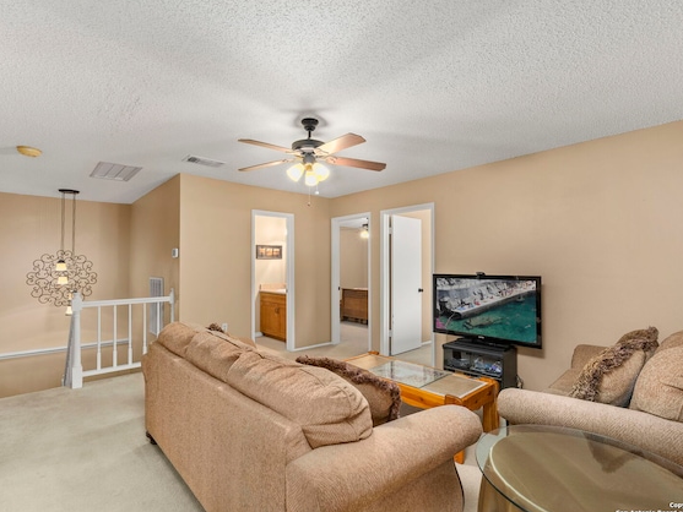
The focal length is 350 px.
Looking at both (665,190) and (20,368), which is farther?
(20,368)

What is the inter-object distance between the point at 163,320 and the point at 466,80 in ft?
14.3

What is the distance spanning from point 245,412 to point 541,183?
3.52 meters

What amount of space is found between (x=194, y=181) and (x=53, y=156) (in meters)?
1.40

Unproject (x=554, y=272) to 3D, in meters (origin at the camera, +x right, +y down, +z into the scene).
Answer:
(2.08, 0.16, 3.55)

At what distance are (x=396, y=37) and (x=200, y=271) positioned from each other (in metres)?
3.56

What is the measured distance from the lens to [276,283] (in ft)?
23.4

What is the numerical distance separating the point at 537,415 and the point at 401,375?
1.16 m

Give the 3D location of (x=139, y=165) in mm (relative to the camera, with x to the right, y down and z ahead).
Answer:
(-2307, -1026, 3941)

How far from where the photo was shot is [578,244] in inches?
134

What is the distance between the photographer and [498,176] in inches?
155

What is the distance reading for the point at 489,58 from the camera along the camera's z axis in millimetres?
1986

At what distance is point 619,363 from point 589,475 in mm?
838

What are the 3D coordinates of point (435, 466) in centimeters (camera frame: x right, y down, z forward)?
(39, 88, 151)

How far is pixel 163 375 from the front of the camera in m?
2.25

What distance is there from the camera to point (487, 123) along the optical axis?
289 centimetres

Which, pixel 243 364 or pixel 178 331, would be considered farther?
pixel 178 331

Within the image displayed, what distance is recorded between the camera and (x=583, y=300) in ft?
11.1

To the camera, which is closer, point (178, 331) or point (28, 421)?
point (178, 331)

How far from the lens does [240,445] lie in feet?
4.72

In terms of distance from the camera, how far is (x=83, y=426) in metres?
2.75

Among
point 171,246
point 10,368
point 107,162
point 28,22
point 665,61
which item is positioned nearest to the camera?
point 28,22

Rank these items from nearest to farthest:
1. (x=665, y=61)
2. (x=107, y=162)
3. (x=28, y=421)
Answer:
(x=665, y=61) → (x=28, y=421) → (x=107, y=162)
